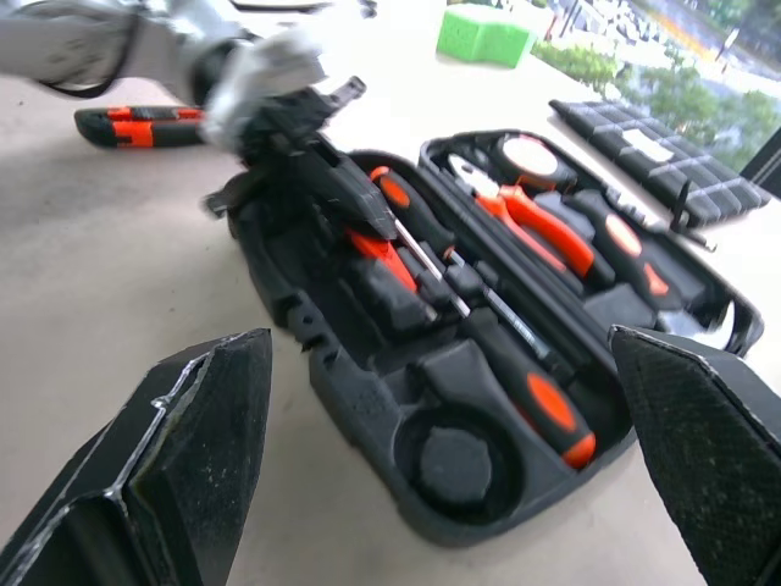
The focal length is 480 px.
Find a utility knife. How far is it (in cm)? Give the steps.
Position in the image: (140, 126)
Edges: (137, 106), (137, 148)
Span in pixels = 148 − 106 = 42 px
True span ≈ 2.9 cm
Distance from the camera = focal length × true span ÷ span in pixels = 480 × 2.9 ÷ 42 = 33.1 cm
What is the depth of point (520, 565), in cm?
20.0
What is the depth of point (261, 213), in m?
0.28
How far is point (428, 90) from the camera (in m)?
0.48
